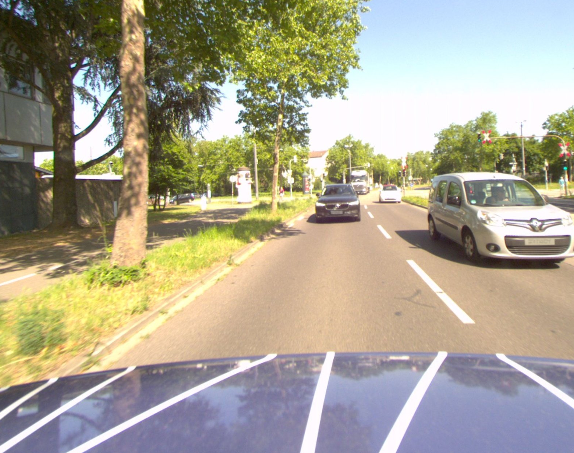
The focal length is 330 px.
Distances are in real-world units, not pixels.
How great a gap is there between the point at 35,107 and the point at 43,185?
11.4ft

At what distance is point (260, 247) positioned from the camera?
960cm

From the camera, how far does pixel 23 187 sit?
51.4 ft

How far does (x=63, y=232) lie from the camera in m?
13.8

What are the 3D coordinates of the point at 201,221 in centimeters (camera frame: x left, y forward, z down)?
(417, 1794, -31)

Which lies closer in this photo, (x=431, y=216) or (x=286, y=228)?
(x=431, y=216)

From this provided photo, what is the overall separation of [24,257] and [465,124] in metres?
69.2

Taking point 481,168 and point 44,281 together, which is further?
point 481,168

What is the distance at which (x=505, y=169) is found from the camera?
202 ft

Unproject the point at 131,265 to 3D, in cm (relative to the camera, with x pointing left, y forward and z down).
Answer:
(228, 554, 56)

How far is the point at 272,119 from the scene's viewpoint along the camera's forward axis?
16.6 m

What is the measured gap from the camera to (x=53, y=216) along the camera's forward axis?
1401 cm

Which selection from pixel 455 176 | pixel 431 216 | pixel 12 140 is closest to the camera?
pixel 431 216

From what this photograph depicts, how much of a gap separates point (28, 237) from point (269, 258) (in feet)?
34.3

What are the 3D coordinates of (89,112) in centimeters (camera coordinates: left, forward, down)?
(676, 1233, -405)

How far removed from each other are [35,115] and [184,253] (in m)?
11.9

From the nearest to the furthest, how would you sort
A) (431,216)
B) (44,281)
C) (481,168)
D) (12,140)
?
(44,281) < (431,216) < (12,140) < (481,168)

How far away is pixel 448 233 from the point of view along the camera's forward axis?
7.16 metres

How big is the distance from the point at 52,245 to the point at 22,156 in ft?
21.2

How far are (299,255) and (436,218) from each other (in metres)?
3.54

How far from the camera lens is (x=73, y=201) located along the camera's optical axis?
46.7ft

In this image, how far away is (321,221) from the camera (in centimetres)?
1406

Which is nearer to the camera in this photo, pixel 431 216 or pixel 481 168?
pixel 431 216
